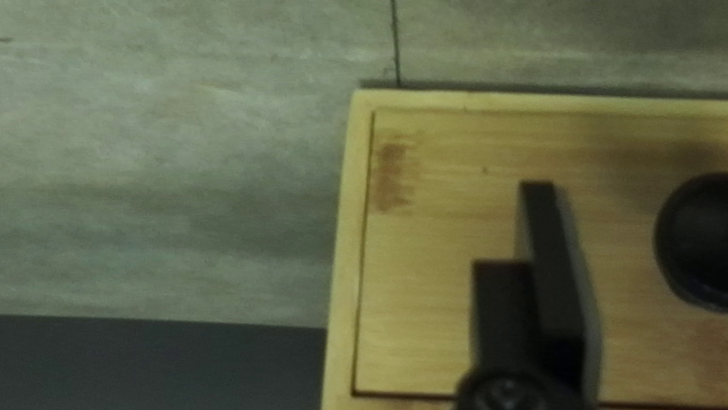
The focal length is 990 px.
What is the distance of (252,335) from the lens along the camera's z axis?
0.548 m

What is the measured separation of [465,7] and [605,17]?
31mm

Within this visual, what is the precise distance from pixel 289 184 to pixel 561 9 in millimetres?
138

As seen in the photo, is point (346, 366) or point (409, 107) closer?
point (346, 366)

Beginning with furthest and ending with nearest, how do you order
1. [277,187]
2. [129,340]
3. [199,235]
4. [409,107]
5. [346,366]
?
[129,340] → [199,235] → [277,187] → [409,107] → [346,366]

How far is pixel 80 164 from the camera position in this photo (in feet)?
1.052

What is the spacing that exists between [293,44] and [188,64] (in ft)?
0.104

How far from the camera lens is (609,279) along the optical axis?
218mm

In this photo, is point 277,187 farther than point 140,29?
Yes

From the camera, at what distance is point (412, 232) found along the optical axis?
22.6 cm

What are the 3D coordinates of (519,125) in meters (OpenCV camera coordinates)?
(0.037, -0.019, 0.235)

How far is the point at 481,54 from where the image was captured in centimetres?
23.2

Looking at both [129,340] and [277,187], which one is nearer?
[277,187]

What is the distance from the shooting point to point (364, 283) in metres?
0.223

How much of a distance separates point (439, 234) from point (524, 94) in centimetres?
4.7

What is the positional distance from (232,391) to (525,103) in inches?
13.71

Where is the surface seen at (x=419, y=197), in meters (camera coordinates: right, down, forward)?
(0.013, -0.002, 0.230)

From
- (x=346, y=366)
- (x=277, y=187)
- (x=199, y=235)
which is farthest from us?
(x=199, y=235)

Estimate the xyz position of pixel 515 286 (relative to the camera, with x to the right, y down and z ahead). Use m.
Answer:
(0.020, 0.011, 0.131)

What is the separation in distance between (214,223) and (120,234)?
43 mm

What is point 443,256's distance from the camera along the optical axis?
0.223m

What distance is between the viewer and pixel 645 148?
0.755 feet

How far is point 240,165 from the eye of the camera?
0.311m
